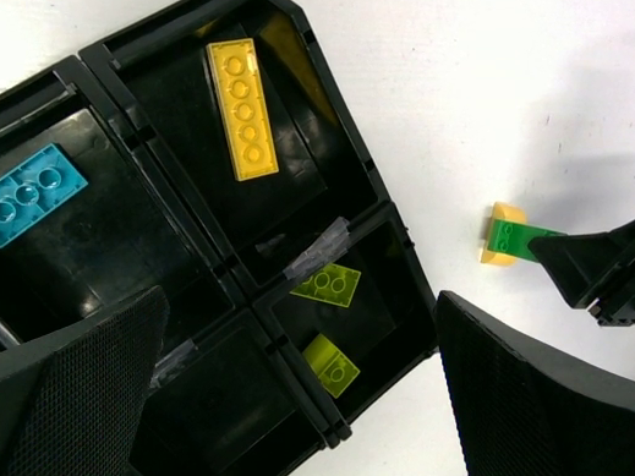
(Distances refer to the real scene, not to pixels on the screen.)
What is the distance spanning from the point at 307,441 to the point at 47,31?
0.350 metres

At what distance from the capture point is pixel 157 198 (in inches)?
10.54

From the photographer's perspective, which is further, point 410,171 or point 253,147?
point 410,171

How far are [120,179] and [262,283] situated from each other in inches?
4.81

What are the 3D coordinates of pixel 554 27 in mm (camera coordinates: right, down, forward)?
(235, -209, 470)

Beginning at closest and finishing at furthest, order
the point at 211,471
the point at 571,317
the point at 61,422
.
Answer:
the point at 61,422 → the point at 211,471 → the point at 571,317

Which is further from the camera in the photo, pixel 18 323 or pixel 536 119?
pixel 536 119

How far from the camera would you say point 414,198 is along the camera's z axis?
0.436m

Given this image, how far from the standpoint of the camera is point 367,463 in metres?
0.474

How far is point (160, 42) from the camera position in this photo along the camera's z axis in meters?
0.282

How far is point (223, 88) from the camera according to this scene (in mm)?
331

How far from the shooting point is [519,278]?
0.516m

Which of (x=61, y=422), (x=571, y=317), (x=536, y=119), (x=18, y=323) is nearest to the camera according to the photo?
(x=61, y=422)

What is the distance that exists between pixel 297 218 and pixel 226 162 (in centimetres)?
6.9

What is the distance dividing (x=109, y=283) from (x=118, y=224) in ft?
0.139

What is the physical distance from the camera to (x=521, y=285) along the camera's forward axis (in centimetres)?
52.0

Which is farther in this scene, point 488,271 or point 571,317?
point 571,317

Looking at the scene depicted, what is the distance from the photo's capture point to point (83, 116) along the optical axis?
30.7 cm

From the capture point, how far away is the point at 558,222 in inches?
20.73

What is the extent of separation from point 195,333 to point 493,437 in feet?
0.722

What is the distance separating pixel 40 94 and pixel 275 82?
15.5 centimetres

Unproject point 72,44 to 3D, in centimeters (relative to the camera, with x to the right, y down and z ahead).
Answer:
(-15.5, -12.2, 30.0)

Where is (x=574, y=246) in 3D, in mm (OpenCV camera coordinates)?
(211, 7, 390)
